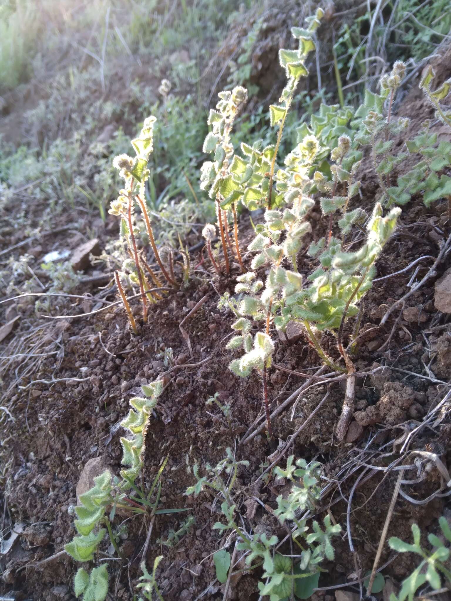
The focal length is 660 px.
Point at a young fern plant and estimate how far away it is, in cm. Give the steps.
Location: (126, 212)
Edge pixels: (135, 331), (144, 120)
Apparent size = √((144 - 135)² + (331 - 120)²) = 211 px
Actual size ≈ 13.8 cm
Distance from the camera = focal length · actual size / apparent size = 660 · 13.8 / 211 = 43.2 cm
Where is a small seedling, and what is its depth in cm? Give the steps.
Location: (217, 477)
Edge pixels: (185, 494), (247, 461)
Apparent size = √((247 - 185)² + (494 - 461)²) = 70 px
Actual size ≈ 4.0 cm
Distance from the camera = focal length · actual size / apparent size = 660 · 4.0 / 70 = 37.7 cm
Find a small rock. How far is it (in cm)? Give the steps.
Location: (91, 474)
Edge pixels: (77, 504), (104, 455)
Apparent size = √((104 - 77)² + (504 - 455)²) = 56 px
Actual size ≈ 3.5 cm
Distance from the camera = focal length · actual size / apparent size = 660 · 3.5 / 56 = 41.2 cm
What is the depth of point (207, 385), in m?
0.42
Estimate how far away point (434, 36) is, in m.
0.57
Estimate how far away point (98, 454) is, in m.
0.42
